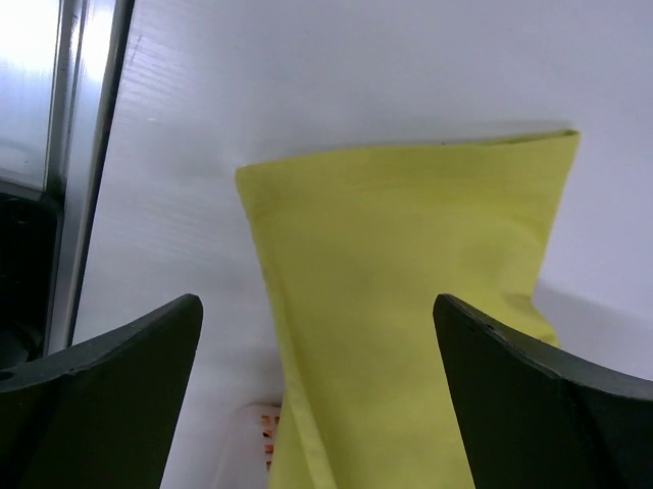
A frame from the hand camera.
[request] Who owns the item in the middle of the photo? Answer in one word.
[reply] Unknown
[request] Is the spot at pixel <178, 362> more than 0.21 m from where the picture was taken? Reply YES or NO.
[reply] NO
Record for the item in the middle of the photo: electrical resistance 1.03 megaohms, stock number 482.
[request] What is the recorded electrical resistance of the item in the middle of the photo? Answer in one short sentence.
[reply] Its recorded electrical resistance is 1.03 megaohms.
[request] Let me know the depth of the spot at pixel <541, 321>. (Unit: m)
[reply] In this image, the depth of the spot at pixel <541, 321> is roughly 0.294 m.
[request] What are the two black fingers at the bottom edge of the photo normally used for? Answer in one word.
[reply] Gripping
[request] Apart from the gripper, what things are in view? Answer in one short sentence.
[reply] There is a yellow cloth item, a pale flat surface, a shiny metal-edged object with a dark part, and something whitish with orange-red marks.
